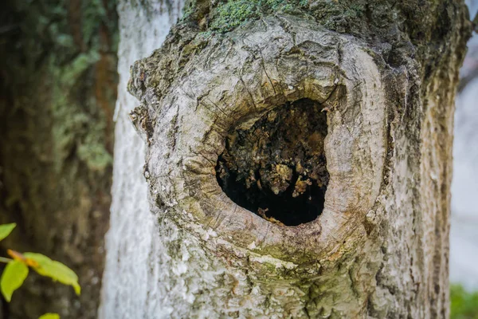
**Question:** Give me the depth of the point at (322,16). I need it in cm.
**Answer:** Depth: 51.6 cm.

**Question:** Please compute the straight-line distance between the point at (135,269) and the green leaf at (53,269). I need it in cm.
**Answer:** About 20.9 cm apart.

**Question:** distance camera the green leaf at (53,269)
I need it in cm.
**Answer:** Looks like 43.5 cm.

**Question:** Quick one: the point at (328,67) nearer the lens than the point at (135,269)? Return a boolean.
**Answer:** True

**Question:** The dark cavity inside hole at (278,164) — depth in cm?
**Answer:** Approximately 53.2 cm.

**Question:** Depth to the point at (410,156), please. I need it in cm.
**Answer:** 56.3 cm, roughly.

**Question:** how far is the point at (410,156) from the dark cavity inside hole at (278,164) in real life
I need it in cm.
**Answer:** Looks like 13.1 cm.

